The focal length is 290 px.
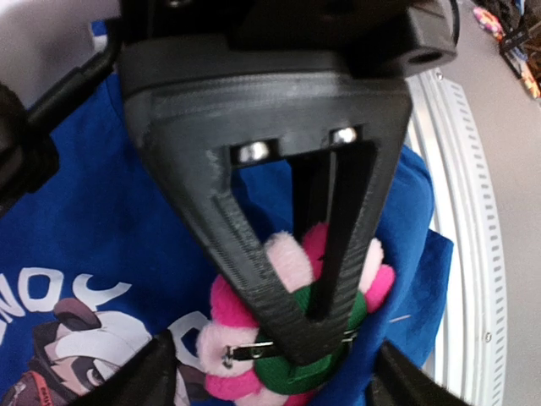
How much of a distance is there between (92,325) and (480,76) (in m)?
0.508

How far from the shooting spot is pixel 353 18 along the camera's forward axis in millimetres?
41

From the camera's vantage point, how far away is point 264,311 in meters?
0.063

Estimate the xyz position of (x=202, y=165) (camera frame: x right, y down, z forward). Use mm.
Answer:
(-11, -5, 46)

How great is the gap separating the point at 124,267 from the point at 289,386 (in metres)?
0.103

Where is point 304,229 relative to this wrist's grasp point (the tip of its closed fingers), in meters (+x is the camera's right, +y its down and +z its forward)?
(0.012, -0.042, 0.003)

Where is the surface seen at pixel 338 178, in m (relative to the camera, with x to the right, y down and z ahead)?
(0.019, -0.005, 0.076)

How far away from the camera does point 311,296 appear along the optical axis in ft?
0.251

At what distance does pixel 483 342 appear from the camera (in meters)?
0.200

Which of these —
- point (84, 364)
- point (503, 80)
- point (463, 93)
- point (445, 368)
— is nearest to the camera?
point (84, 364)

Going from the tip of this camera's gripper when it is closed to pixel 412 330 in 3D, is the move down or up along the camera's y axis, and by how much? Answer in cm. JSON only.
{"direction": "down", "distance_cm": 4.3}

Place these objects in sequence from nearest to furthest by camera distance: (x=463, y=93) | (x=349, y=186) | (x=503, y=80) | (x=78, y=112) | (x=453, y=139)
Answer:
(x=349, y=186), (x=78, y=112), (x=453, y=139), (x=463, y=93), (x=503, y=80)

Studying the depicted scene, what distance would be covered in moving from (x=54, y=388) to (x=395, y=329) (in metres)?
0.219

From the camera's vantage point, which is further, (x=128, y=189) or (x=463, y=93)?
(x=463, y=93)

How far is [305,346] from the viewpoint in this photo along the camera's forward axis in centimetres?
7.1

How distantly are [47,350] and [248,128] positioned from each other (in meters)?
0.162

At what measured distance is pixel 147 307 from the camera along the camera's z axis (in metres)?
0.132

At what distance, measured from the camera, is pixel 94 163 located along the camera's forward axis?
144 mm

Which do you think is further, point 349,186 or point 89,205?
point 89,205

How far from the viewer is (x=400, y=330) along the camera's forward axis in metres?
0.175

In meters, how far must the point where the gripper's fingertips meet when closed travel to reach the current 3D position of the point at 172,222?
0.088

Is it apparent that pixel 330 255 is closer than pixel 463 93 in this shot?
Yes

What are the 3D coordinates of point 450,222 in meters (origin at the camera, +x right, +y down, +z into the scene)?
(0.158, 0.020, 0.217)

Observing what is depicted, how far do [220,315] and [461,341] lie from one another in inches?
9.39

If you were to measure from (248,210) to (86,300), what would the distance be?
103 millimetres

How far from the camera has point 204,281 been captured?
0.483 feet

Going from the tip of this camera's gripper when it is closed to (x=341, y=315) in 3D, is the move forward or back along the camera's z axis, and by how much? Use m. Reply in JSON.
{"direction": "back", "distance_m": 0.019}
